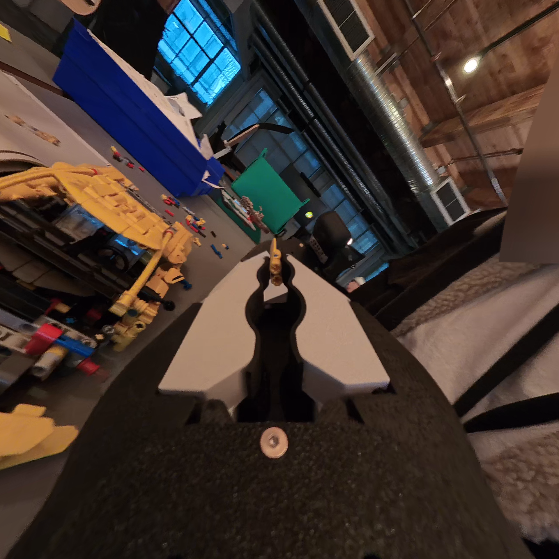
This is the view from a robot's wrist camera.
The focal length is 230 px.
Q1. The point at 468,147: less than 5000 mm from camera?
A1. Yes

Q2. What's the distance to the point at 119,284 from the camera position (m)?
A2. Roughly 0.148 m

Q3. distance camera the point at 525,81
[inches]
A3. Roughly 93.4 in

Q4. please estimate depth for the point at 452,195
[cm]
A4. Roughly 347.7 cm

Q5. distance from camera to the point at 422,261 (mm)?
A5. Roughly 357 mm

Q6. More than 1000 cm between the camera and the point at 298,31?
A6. No

